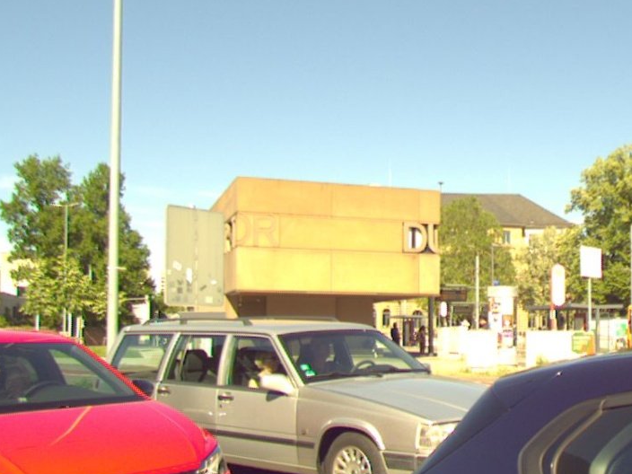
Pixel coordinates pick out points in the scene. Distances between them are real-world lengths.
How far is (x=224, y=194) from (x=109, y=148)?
2535 cm

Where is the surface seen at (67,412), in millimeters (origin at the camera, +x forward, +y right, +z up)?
(5216, -1347, -953)

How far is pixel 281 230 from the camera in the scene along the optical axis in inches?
1539

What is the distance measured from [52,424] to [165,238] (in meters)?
10.2

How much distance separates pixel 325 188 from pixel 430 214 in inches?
195

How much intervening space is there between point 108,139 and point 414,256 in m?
24.6

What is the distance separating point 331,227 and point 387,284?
3.44 m

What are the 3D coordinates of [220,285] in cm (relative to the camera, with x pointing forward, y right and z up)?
(1584, -159, -81)

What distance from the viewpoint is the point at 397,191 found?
40.4 metres

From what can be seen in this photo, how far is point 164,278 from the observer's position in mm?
15111

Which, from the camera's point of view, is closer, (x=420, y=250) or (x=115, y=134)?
(x=115, y=134)

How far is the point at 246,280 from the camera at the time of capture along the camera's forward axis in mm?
38599

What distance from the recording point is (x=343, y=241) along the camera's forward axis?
1560 inches

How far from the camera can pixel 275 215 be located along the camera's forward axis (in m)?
39.1

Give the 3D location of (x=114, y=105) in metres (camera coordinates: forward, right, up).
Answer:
(17.36, -3.56, 2.29)

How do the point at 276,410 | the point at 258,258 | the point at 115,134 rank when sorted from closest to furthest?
the point at 276,410 < the point at 115,134 < the point at 258,258

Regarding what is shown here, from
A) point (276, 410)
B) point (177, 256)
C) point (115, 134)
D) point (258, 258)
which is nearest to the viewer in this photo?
point (276, 410)

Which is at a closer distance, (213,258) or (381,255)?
(213,258)

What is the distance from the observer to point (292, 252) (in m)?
39.1

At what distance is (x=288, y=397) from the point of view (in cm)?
724

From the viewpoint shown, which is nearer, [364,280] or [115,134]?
[115,134]

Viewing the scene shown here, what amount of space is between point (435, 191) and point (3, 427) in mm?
36670

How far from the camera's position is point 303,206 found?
129 feet
